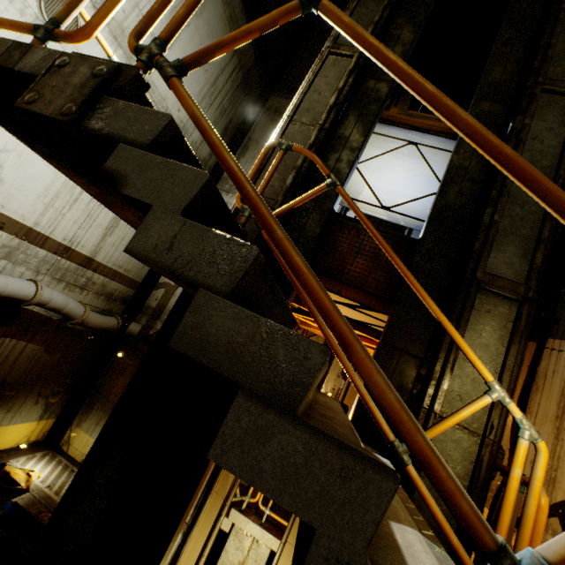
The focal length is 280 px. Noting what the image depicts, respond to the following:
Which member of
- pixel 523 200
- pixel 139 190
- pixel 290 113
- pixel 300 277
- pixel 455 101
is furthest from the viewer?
pixel 455 101

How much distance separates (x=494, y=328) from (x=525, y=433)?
3.41 ft

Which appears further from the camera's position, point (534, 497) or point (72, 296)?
point (72, 296)

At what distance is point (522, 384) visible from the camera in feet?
19.5

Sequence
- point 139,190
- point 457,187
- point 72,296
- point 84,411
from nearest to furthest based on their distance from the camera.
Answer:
point 139,190 → point 457,187 → point 72,296 → point 84,411

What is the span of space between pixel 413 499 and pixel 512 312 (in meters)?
2.13

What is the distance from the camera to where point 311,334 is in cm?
934

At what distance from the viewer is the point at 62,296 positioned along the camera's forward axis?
7203 millimetres

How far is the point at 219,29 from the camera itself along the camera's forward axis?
9906 millimetres

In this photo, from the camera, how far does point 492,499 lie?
5.44m

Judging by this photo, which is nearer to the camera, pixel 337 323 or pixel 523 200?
pixel 337 323

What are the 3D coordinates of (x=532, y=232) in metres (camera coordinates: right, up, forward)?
(2.87, 0.57, 3.24)

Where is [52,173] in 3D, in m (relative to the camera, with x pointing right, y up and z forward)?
(-5.68, 2.69, 6.97)

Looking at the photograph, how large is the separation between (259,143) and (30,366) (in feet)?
38.5

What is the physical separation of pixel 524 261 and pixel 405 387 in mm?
1934

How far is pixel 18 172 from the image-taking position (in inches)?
250

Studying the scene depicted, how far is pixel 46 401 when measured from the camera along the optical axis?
930cm

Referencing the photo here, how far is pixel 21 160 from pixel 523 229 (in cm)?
940

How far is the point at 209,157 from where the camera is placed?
1202cm

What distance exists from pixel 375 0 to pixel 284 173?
3734 mm

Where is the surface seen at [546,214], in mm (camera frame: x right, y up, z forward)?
(3010, 781, 3227)

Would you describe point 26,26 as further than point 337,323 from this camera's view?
Yes

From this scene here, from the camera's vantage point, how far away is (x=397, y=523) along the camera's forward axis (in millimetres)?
1136
